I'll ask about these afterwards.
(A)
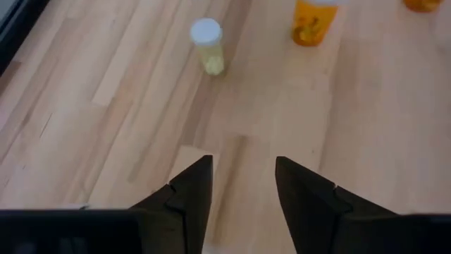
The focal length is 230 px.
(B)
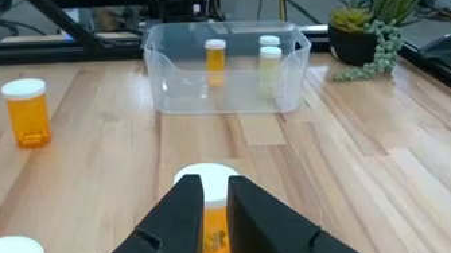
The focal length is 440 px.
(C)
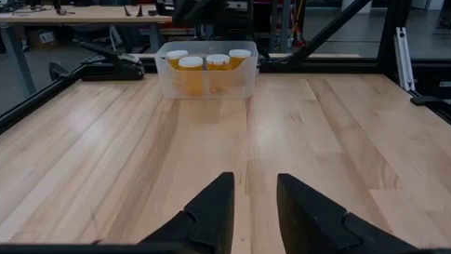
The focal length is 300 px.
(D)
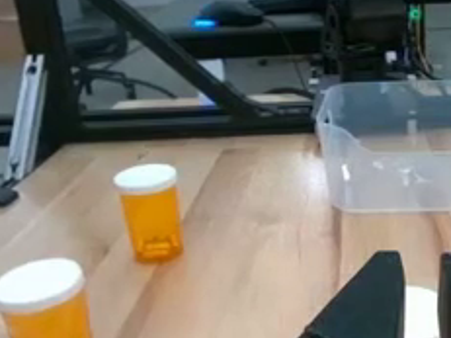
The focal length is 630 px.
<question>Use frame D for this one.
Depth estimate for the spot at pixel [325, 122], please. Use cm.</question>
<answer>55.2</answer>
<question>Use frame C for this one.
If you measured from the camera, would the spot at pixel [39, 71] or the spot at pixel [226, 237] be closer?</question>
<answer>spot at pixel [226, 237]</answer>
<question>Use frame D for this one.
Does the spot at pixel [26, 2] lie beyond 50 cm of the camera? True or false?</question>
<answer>true</answer>
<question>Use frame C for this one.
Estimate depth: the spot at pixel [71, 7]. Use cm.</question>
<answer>257.7</answer>
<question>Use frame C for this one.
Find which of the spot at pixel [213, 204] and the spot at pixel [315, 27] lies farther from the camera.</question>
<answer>spot at pixel [315, 27]</answer>
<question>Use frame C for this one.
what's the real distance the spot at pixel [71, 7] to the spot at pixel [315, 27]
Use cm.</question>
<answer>272.5</answer>
